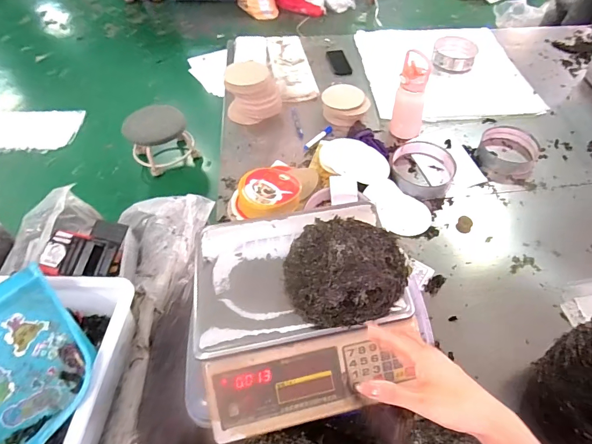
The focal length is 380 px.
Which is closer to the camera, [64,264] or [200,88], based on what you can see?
[64,264]

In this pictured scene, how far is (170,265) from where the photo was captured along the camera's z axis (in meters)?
0.743

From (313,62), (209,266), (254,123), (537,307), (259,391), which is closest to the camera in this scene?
(259,391)

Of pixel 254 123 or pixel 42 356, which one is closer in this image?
pixel 42 356

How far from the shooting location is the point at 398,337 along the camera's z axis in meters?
0.434

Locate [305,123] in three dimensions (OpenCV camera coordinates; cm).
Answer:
(3.9, -32.1, 124.9)

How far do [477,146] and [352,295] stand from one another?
86.0 cm

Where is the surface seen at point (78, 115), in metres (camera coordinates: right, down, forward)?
(-1.188, -0.596, 2.306)

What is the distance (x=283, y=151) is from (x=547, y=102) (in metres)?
1.037

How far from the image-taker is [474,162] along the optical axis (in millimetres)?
1116

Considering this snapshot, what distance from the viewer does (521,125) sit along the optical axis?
3.982ft

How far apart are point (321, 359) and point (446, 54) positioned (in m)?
1.332

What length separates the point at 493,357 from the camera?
0.760 metres

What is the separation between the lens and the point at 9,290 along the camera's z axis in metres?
0.587

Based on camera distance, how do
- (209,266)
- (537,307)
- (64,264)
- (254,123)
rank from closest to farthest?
(209,266)
(64,264)
(537,307)
(254,123)

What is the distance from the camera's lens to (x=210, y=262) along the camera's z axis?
0.622m

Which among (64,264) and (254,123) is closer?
(64,264)

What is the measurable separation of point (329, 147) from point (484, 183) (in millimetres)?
471

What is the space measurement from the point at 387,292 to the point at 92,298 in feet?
1.455

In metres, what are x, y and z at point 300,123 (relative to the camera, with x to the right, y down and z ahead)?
(0.022, -0.323, 1.253)

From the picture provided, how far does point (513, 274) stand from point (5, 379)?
38.92 inches

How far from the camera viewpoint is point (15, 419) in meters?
0.568

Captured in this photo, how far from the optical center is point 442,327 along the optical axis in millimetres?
820
